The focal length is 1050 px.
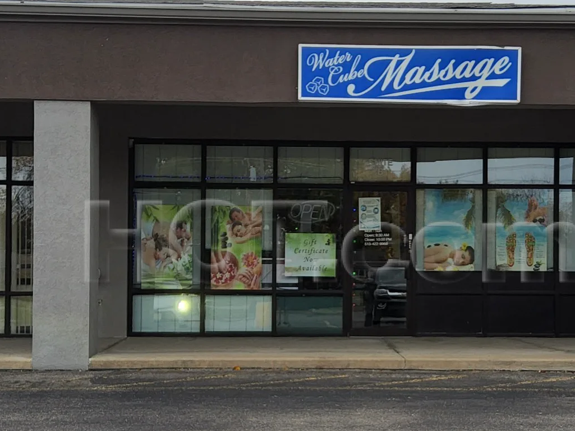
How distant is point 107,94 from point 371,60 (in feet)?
11.1

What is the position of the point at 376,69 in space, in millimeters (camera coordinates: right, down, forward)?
(1141, -1871, 13499)

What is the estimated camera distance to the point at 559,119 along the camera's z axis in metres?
16.4

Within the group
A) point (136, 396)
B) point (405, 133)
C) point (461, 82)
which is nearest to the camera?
point (136, 396)

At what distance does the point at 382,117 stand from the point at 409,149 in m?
0.71

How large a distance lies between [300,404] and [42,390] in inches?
120

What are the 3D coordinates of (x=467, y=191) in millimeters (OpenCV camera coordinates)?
(2854, -380, 16571)

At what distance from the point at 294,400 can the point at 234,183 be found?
6014 mm

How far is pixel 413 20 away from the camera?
13.4m

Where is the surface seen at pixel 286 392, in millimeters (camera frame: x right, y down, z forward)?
(-2, 1966, 11670)

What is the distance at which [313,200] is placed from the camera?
16.5 meters

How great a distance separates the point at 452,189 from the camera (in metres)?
16.6

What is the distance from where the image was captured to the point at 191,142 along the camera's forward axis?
645 inches

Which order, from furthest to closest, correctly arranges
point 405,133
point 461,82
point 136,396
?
1. point 405,133
2. point 461,82
3. point 136,396

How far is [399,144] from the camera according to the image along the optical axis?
16495mm

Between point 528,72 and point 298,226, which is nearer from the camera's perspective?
point 528,72

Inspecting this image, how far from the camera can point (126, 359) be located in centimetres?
1358

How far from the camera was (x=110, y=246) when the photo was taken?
1615 cm

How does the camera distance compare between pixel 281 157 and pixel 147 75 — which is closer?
pixel 147 75

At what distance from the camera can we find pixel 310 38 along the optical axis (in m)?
13.5

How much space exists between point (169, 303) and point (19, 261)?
94.1 inches

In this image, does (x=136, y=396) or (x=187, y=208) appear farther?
(x=187, y=208)

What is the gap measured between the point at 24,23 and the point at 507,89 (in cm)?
615
